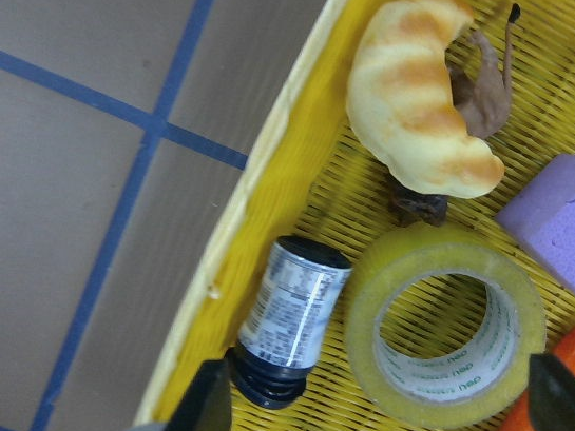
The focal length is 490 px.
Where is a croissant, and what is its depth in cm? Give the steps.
Location: (417, 95)
Edges: (396, 1), (437, 194)
Size in the image = sqrt((437 - 396)^2 + (194 - 1)^2) = 197 px
True size ≈ 9.8 cm
Distance from the camera = focal length * true size / size in the image = 490 * 9.8 / 197 = 24.4 cm
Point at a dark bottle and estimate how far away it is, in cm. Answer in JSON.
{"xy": [291, 315], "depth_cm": 26.6}
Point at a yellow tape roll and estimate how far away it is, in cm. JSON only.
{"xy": [369, 299], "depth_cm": 26.7}
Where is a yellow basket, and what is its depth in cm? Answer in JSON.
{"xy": [284, 137], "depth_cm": 24.1}
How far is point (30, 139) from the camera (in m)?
0.298
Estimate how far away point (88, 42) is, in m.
0.289
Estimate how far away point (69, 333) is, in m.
0.323
